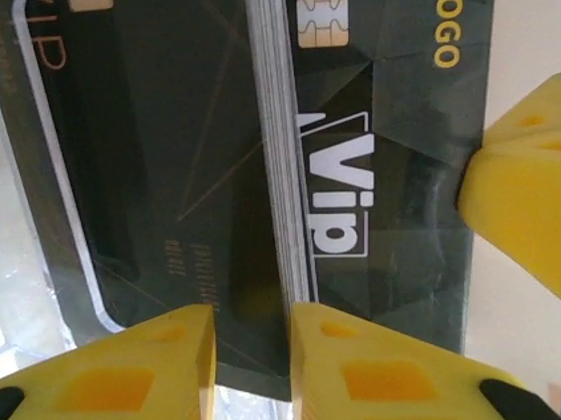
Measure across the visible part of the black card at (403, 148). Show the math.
Physical size ~ 3.1 cm
Opposite edges: (304, 156), (479, 143)
Size in pixels = sqrt((479 - 304)**2 + (156 - 143)**2) = 175 px
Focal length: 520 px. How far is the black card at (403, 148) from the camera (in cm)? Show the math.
Depth = focal length * physical size / size in pixels = 520 * 3.1 / 175 = 9.2 cm
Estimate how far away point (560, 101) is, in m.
0.10
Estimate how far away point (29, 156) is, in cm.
9.7
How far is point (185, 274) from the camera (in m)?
0.09
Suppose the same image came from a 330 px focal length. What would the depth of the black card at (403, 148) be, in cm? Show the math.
Depth = focal length * physical size / size in pixels = 330 * 3.1 / 175 = 5.8 cm
